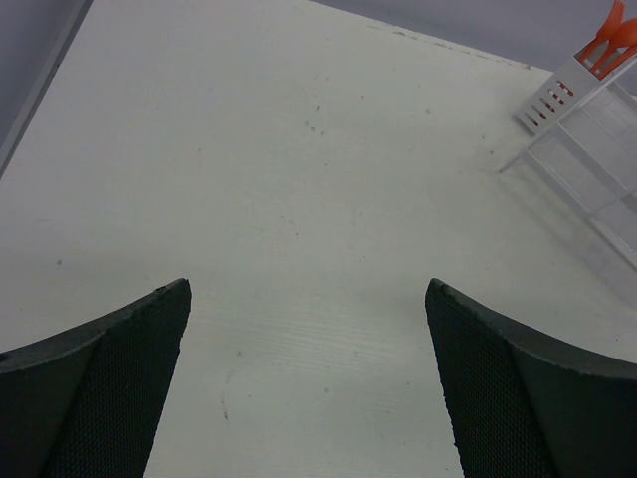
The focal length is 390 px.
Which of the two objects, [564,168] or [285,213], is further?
[564,168]

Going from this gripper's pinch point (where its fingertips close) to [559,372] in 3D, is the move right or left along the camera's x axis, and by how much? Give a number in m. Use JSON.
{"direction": "right", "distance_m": 0.049}

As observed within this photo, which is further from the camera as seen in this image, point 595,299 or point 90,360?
point 595,299

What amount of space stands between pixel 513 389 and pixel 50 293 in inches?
15.75

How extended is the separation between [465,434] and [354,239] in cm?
34.2

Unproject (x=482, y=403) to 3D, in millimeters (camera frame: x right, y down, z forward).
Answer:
(40, 41, 98)

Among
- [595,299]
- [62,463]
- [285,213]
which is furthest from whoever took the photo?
[595,299]

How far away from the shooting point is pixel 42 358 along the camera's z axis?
77 millimetres

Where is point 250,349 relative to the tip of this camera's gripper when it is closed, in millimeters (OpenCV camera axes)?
(-64, 79, 227)

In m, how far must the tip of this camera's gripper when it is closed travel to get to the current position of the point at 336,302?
0.269

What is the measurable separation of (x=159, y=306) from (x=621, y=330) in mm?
568

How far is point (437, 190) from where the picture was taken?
1.646 feet

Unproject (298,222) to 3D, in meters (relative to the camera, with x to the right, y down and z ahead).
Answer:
(-0.030, -0.022, 0.438)

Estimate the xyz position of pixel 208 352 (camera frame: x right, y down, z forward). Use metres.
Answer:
(-0.110, 0.104, 0.366)

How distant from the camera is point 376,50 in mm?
578

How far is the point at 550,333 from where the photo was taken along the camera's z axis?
0.459 meters

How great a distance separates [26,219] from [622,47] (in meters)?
0.727

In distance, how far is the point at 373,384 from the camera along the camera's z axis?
1.276 feet

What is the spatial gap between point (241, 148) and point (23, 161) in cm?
22.2

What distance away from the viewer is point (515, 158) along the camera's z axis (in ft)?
1.688

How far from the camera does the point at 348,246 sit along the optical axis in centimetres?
44.2

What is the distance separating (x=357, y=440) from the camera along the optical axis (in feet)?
1.199

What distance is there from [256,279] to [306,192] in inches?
4.74

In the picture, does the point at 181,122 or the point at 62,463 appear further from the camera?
the point at 181,122

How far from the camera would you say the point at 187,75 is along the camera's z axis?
481 millimetres

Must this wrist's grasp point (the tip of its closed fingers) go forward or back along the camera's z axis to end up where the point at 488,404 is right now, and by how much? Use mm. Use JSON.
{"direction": "back", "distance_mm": 54}

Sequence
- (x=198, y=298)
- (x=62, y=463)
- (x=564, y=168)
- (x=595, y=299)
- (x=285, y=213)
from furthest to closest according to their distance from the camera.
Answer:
(x=564, y=168) > (x=595, y=299) > (x=285, y=213) > (x=198, y=298) > (x=62, y=463)
